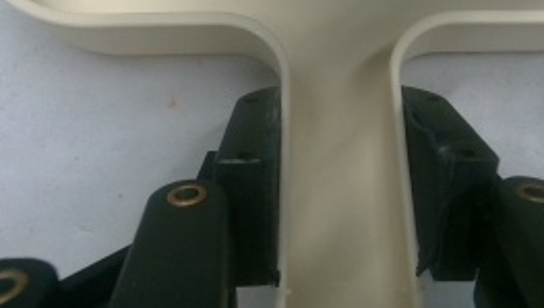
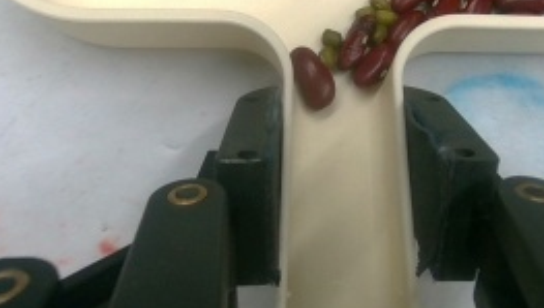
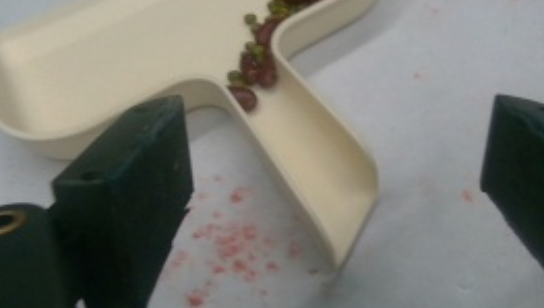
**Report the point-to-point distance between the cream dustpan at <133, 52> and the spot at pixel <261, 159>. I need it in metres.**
Approximately 0.088 metres

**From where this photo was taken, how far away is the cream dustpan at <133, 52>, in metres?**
Approximately 0.209 metres

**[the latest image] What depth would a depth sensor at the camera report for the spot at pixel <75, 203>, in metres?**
Approximately 0.075 metres

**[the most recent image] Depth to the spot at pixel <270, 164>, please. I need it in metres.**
Approximately 0.159 metres

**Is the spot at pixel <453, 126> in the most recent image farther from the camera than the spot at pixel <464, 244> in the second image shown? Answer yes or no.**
Yes

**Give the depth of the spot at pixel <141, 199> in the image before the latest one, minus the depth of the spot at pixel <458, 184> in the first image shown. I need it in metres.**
0.044 metres

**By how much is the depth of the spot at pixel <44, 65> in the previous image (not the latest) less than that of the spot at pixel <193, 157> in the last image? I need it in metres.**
0.049 metres

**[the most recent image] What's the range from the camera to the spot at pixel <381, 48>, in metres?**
Approximately 0.183 metres

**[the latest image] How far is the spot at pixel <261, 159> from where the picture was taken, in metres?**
Approximately 0.164 metres

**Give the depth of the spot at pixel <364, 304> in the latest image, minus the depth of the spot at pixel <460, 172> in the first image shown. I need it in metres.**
0.064 metres

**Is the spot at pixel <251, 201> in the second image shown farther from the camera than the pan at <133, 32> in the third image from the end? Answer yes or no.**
No

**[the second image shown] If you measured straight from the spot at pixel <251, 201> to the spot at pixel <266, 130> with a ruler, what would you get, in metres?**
Approximately 0.014 metres

